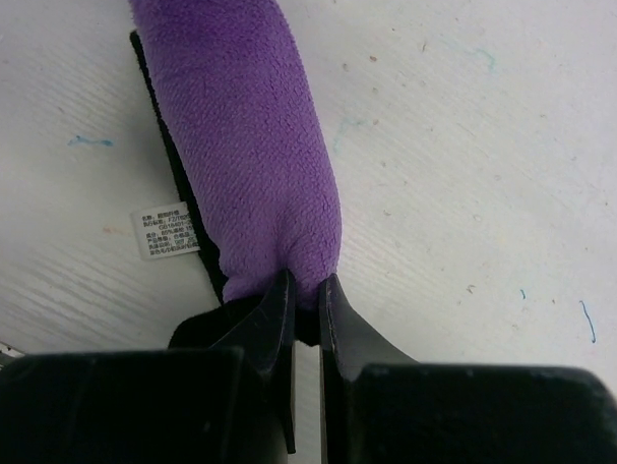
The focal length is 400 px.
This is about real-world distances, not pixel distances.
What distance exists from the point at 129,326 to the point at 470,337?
0.16m

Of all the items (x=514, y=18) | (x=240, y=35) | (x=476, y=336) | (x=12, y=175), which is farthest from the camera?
(x=514, y=18)

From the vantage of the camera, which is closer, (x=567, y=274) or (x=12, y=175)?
(x=12, y=175)

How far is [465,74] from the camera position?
0.679 feet

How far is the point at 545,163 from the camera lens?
215mm

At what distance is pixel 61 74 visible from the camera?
0.16 metres

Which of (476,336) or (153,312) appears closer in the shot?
(153,312)

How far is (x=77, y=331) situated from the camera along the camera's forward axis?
0.16 m

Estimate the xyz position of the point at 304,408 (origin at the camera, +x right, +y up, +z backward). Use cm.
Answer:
(-0.2, -7.7, -17.4)

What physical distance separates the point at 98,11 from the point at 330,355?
0.570 feet

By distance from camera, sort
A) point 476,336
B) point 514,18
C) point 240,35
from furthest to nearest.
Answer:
point 514,18
point 476,336
point 240,35

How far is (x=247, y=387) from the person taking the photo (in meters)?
0.04

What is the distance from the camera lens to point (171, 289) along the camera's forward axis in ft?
0.54

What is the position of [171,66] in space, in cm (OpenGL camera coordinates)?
(-4.6, 5.5, -13.3)

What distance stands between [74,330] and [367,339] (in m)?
0.13

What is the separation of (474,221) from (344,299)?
4.59 inches

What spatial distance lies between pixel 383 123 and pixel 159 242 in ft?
0.38

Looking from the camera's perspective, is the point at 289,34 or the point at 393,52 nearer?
the point at 289,34

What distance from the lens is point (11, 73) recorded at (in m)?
0.16

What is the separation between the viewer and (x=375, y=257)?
0.614 ft

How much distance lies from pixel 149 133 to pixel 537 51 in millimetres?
209

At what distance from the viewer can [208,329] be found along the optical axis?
0.16 meters

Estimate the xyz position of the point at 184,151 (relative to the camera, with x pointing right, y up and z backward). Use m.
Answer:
(-0.042, 0.028, -0.137)
